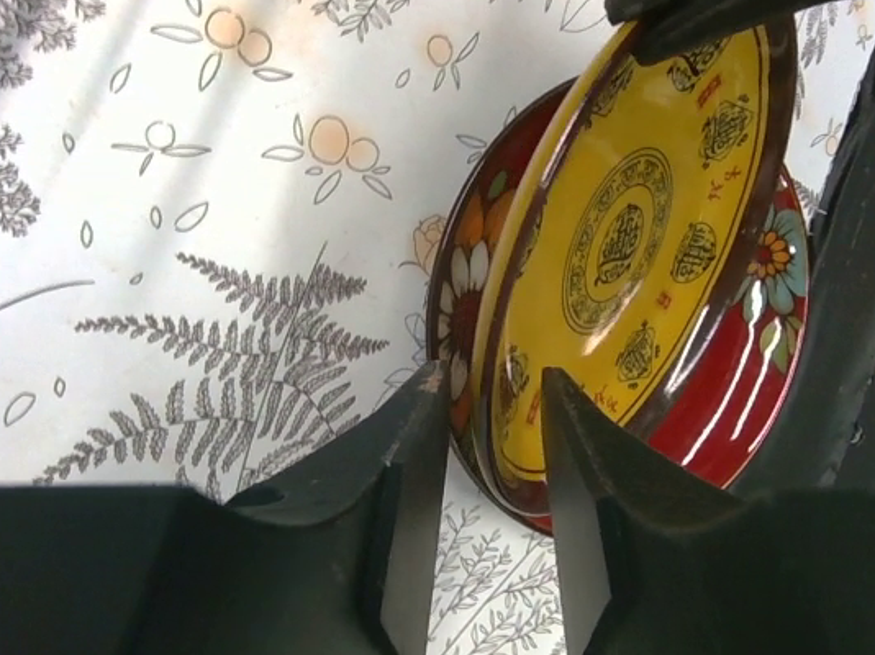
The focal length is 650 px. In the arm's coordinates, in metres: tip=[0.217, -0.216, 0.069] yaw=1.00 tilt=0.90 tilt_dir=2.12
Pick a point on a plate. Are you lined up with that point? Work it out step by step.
Plate: at (656, 158)
Spot straight below the gripper: (412, 346)
Gap right in the image ≈ 0.053 m
Gap up in the image ≈ 0.054 m
Image right, in the arm's axes = (cos(yaw), sin(yaw)) = (cos(1.00), sin(1.00)) = (0.540, 0.841)
Image up, in the arm's axes = (-sin(yaw), cos(yaw)) = (-0.841, 0.540)
Move = gap right × image right + gap up × image up = 0.053 × (0.540, 0.841) + 0.054 × (-0.841, 0.540) = (-0.017, 0.074) m
New position = tip + move = (0.217, -0.216) + (-0.017, 0.074) = (0.200, -0.142) m
Distance to move = √((-0.017)² + 0.074²) = 0.076 m
Lined up (within 0.02 m)? 0.076 ≥ 0.02, so no
